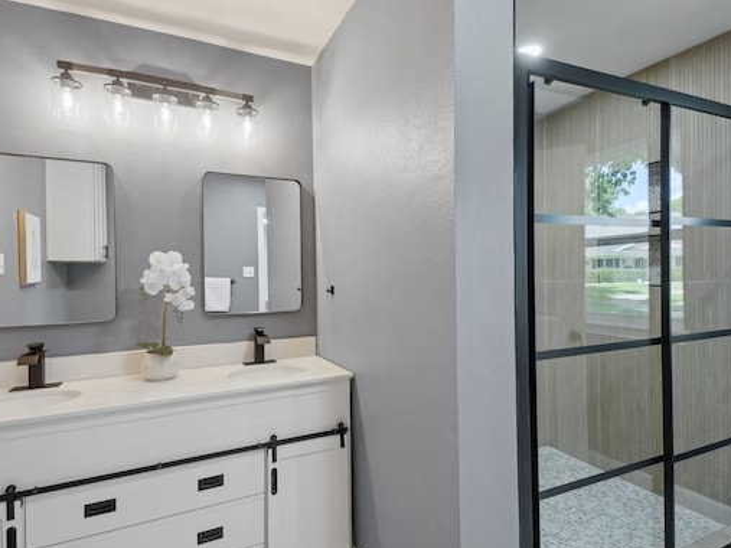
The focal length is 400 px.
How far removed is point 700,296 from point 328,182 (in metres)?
1.80

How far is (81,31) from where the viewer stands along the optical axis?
5.96ft

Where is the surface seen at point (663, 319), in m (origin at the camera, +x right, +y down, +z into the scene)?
(1.22, 0.19, 1.68)

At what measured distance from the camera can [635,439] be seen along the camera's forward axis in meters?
1.64

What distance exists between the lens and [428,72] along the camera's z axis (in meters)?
1.28

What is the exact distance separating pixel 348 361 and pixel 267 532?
0.78m

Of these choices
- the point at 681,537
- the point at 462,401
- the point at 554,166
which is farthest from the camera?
the point at 681,537

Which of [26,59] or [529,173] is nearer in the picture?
[529,173]

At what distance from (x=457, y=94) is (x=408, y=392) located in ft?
3.19

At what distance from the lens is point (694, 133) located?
5.94 feet

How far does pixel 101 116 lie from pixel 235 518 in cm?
190

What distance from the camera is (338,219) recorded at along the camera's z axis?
1.97 meters

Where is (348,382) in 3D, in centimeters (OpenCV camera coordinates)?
(-8, 50, 181)

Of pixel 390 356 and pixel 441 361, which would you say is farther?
pixel 390 356

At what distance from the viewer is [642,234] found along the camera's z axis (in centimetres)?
162

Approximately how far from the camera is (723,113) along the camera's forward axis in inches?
73.0

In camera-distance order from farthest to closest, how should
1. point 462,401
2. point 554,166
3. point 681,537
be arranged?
point 681,537
point 554,166
point 462,401

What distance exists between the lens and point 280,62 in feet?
7.30

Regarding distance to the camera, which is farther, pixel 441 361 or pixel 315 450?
pixel 315 450

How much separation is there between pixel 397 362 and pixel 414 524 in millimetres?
550

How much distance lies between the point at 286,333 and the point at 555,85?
5.54ft

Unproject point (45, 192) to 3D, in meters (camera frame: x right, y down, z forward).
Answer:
(-1.45, -0.37, 1.73)

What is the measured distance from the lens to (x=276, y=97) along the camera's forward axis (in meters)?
2.21
